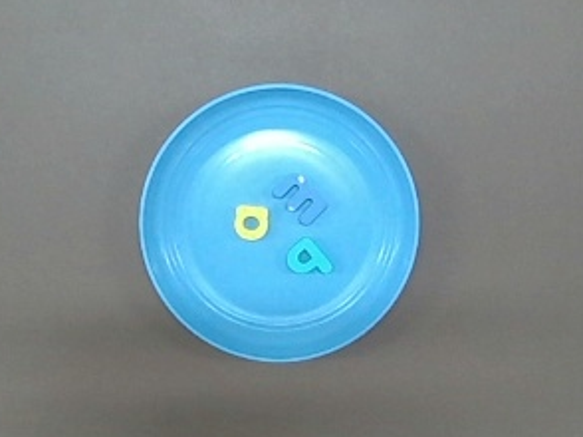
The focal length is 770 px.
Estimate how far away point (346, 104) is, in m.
0.528
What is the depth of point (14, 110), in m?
0.556
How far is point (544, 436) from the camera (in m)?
0.586
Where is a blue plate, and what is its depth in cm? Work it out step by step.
Pixel: (280, 203)
Endpoints: (141, 222), (419, 222)
Size in the image = 419 - 141 = 278 px
True size ≈ 19.6 cm
Distance = focal length · true size / size in the image = 770 · 19.6 / 278 = 54.3 cm
